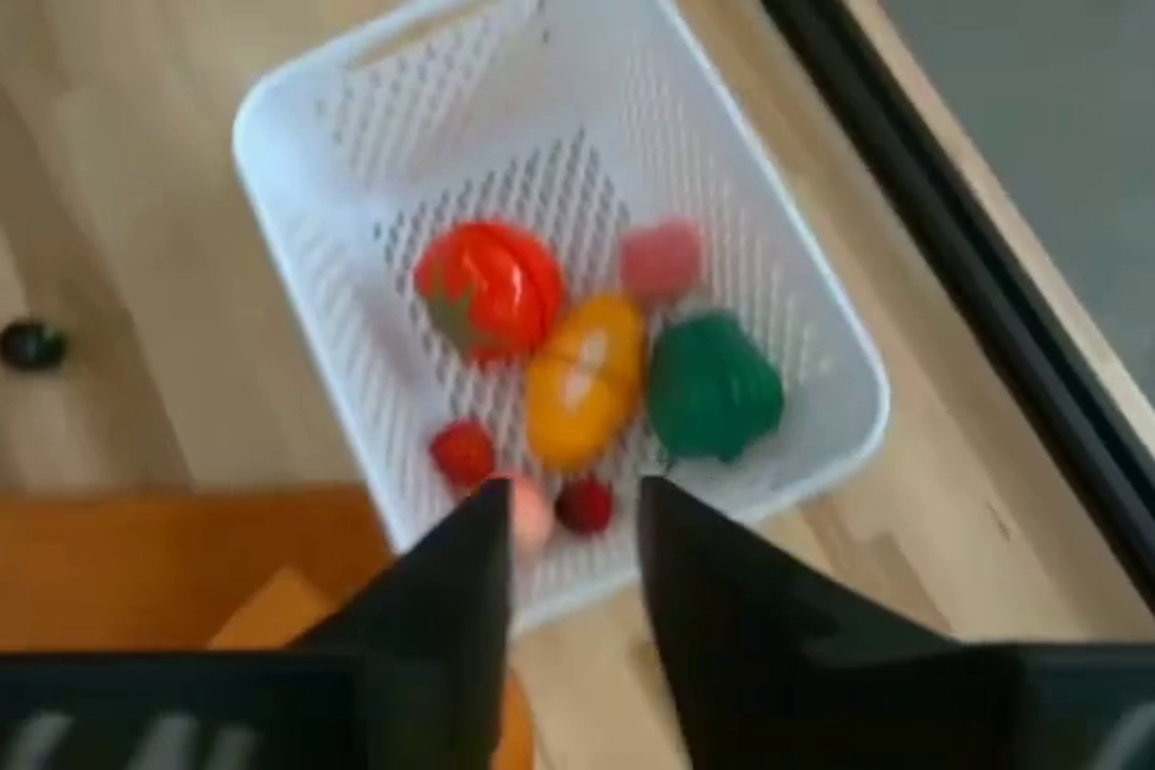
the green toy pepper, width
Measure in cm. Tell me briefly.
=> About 4.5 centimetres.
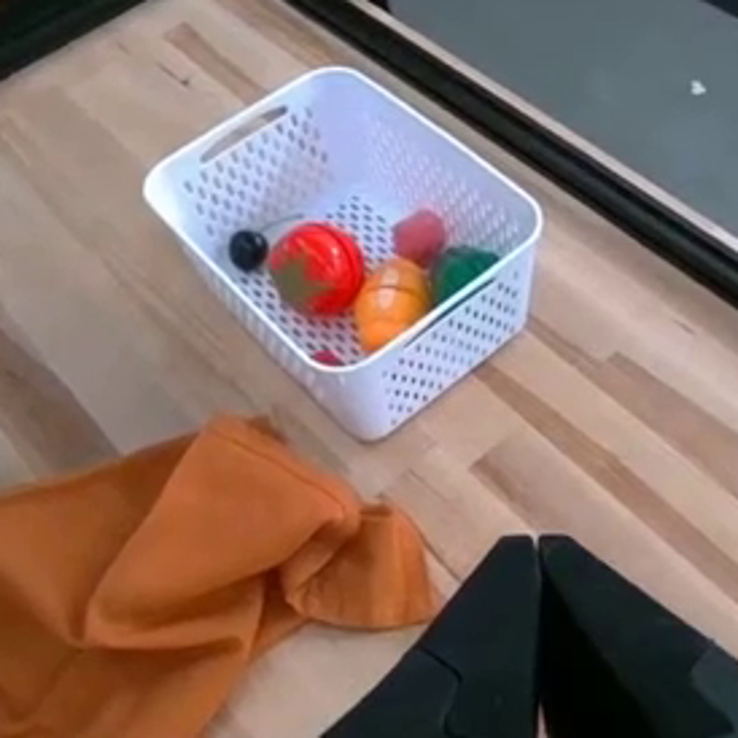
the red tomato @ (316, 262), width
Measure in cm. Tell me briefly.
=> About 5.4 centimetres.
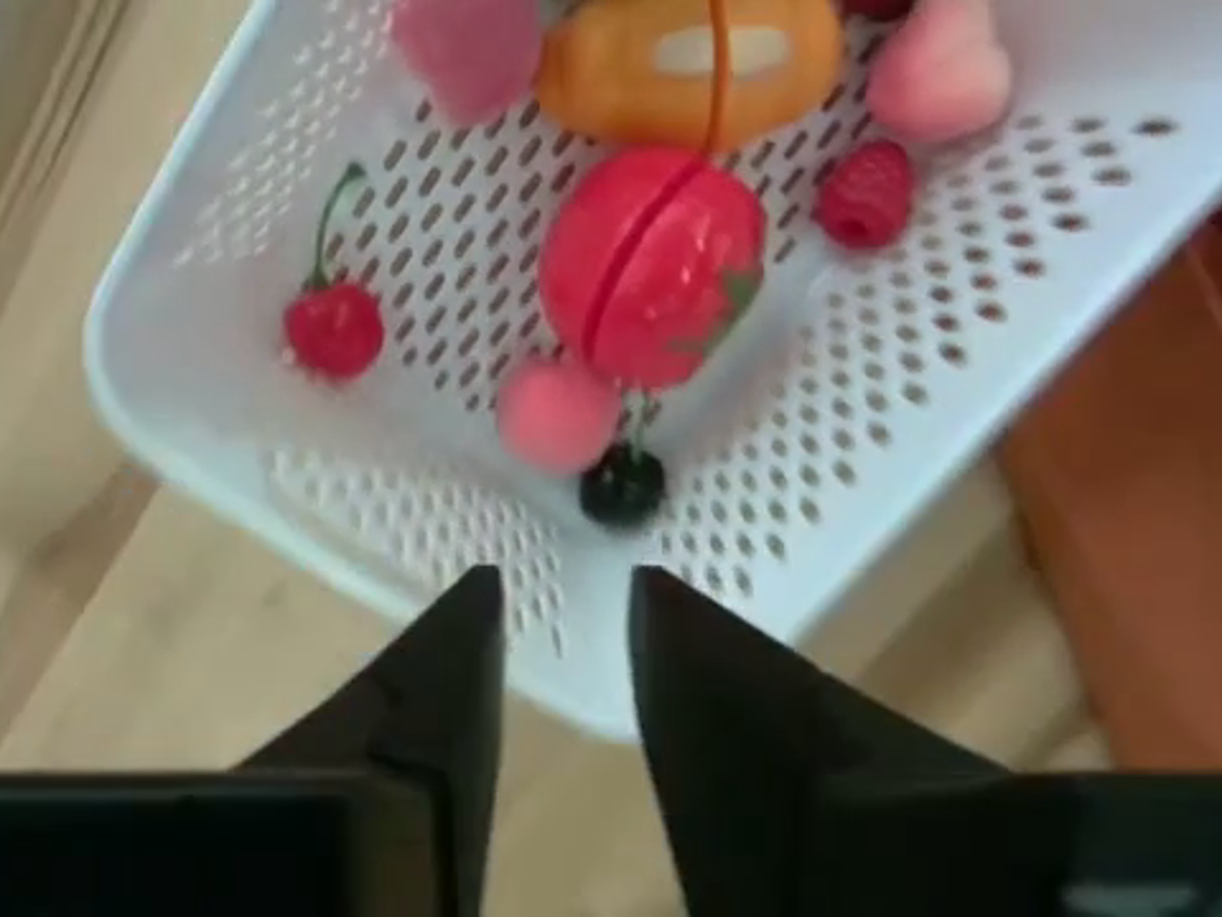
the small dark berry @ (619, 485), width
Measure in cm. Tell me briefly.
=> About 2.5 centimetres.
